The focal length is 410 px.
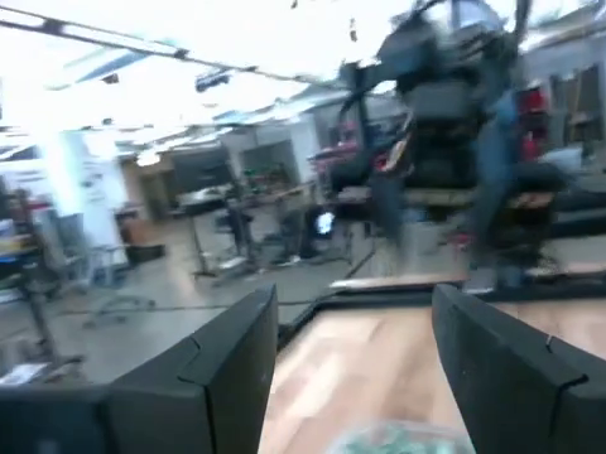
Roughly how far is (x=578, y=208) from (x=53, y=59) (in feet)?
17.06

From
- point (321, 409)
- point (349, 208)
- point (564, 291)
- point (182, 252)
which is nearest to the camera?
point (349, 208)

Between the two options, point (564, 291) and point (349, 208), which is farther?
point (564, 291)

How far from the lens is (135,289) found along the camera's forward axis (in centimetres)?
471.5

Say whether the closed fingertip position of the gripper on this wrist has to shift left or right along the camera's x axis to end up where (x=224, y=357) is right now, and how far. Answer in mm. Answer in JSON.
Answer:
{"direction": "left", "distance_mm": 27}

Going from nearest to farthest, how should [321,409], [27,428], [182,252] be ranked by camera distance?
[27,428], [321,409], [182,252]

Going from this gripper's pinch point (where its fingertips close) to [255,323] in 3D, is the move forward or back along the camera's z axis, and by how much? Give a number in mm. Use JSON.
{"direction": "back", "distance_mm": 27}

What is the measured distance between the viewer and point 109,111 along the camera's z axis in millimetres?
4769

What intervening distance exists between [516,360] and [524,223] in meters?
0.31

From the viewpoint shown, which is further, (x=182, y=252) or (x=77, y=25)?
(x=182, y=252)

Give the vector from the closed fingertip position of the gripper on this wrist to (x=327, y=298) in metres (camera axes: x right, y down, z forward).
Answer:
(0.037, 0.127, 0.733)

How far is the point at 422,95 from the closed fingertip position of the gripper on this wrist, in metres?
0.25

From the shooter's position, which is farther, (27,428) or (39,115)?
(39,115)

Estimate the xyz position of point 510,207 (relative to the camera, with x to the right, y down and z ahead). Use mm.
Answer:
(170, -16, 327)

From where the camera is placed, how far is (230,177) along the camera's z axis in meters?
4.38

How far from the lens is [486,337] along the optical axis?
0.249ft

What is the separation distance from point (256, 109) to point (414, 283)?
165.22 inches

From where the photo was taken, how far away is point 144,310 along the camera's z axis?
4.19m

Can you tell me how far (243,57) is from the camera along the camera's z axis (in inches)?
177.89

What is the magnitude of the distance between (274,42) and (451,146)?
4.49m

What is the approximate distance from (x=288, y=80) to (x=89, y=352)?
10.818ft

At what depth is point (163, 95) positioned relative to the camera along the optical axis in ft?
15.75

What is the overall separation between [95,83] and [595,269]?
520.2 cm

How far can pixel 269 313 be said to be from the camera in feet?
0.29

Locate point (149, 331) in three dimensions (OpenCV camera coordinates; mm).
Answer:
(-1322, 902, 3569)

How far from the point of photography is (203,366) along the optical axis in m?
0.06

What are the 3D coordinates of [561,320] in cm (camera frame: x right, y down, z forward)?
(36.6, 13.3, 56.0)
